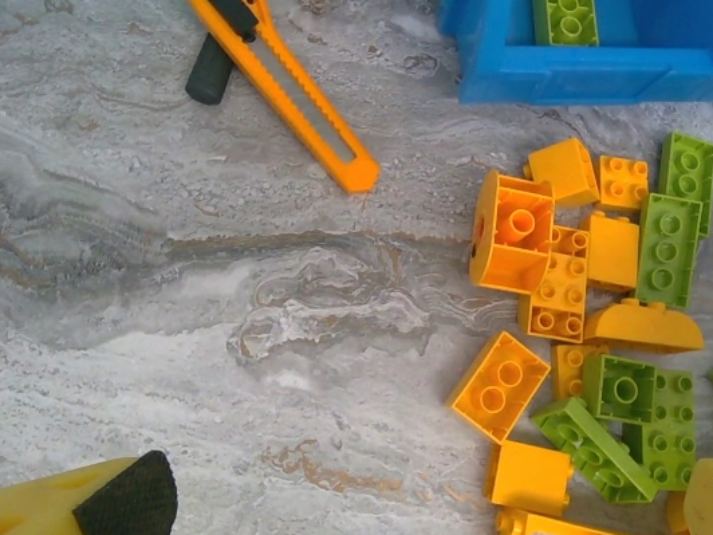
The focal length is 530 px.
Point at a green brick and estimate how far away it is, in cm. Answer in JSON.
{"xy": [603, 460], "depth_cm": 27.0}
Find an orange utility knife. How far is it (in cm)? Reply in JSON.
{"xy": [228, 0], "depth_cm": 27.1}
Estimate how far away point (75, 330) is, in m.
0.254
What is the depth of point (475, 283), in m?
0.275
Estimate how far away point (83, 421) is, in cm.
24.7
